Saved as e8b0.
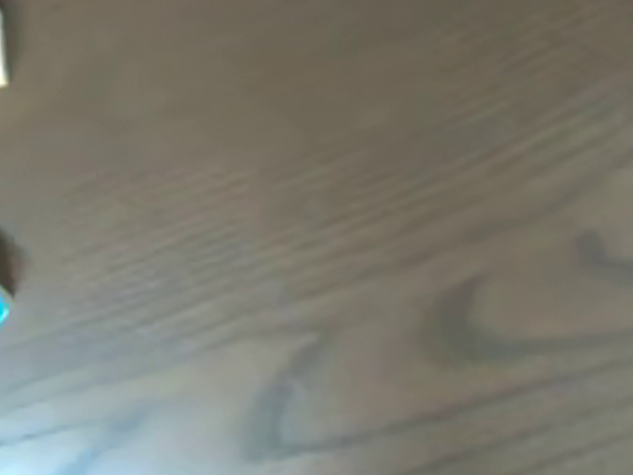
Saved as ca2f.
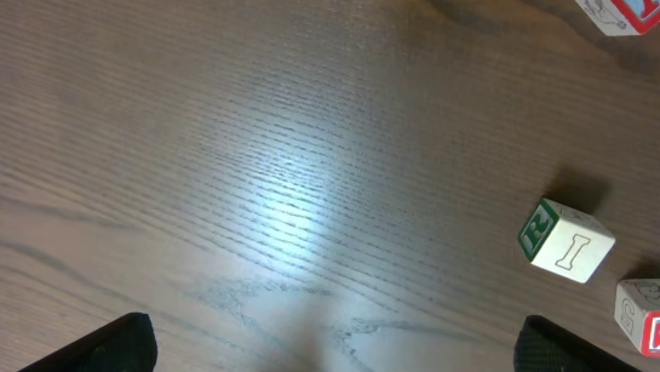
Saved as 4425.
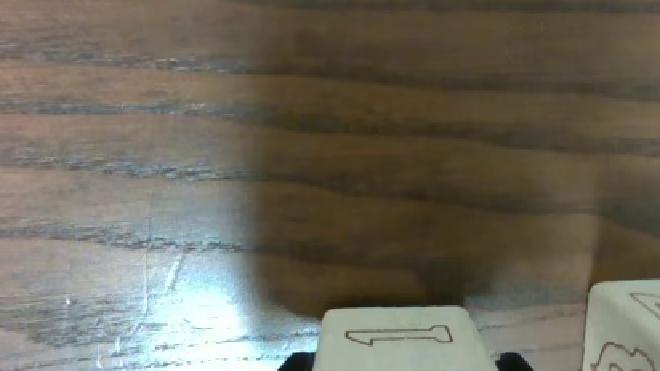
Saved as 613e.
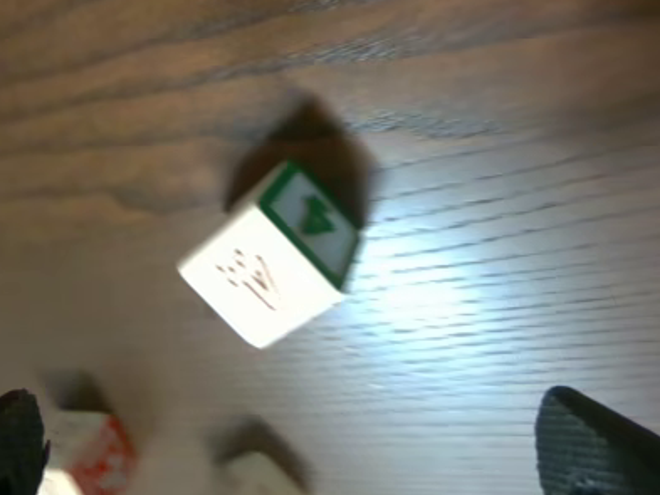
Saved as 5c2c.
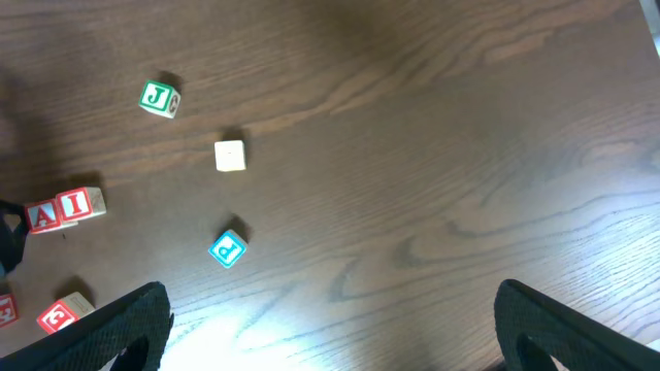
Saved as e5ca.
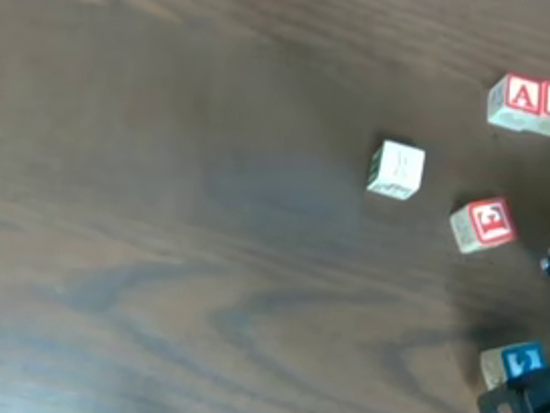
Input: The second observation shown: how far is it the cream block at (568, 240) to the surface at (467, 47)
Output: They're about 111 mm apart.
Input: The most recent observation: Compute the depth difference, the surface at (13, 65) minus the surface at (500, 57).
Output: Roughly -74 mm.
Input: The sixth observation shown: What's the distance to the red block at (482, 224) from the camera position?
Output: About 460 mm from the camera.
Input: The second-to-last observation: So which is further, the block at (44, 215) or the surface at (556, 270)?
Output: The surface at (556, 270), by depth.
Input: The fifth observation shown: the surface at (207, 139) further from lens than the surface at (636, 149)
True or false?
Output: False
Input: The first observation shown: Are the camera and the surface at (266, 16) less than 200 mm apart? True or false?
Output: False
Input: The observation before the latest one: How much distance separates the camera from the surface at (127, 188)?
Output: Roughly 383 mm.
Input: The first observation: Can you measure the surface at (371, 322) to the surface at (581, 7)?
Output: It's about 177 mm.
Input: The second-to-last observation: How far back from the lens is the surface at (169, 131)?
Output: 392 mm.
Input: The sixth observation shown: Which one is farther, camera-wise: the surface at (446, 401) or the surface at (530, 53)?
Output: The surface at (530, 53) is the more distant one.
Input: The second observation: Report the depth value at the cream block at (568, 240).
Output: About 197 mm from the camera.
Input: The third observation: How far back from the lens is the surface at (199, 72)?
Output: Roughly 102 mm.
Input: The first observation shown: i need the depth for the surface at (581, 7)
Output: The depth is 445 mm.
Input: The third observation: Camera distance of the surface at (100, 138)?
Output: The surface at (100, 138) sits about 105 mm away.
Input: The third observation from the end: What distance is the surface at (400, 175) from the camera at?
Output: Estimated at 139 mm.
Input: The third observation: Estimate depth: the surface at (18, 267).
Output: Estimated at 111 mm.
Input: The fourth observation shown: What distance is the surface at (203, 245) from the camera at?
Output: Roughly 126 mm.
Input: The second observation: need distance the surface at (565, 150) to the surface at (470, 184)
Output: About 52 mm, straight-line.
